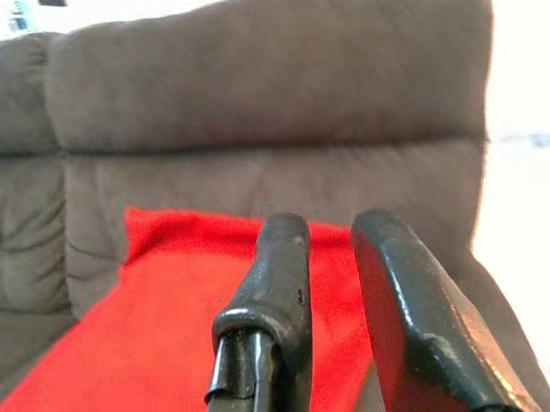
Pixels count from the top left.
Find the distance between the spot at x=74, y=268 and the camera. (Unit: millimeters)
Maybe 629 millimeters.

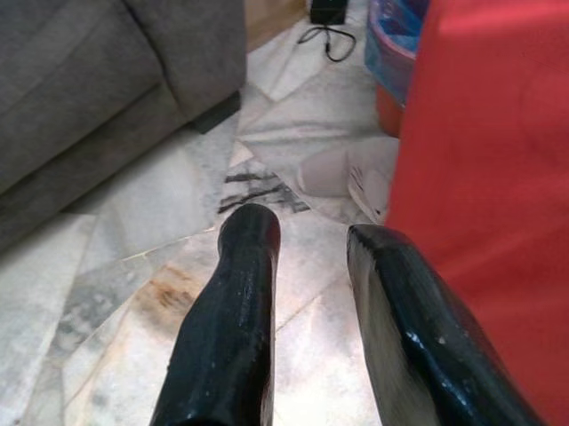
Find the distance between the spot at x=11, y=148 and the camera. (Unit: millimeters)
Maybe 562 millimeters.

